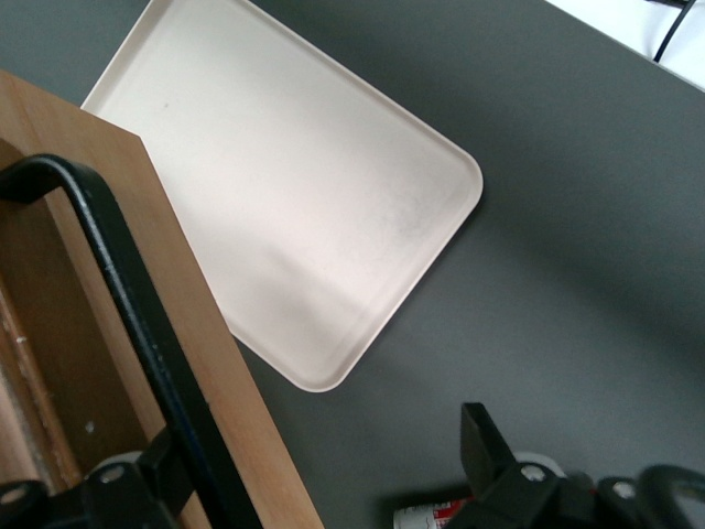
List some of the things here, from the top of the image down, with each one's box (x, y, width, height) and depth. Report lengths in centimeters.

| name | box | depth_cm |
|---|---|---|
| white plastic tray | [84, 0, 398, 391] | 41.5 |
| wooden drawer | [0, 72, 323, 457] | 13.1 |

